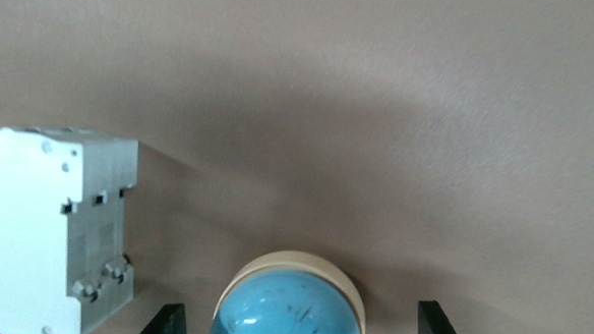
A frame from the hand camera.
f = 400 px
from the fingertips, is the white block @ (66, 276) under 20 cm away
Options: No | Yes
Yes
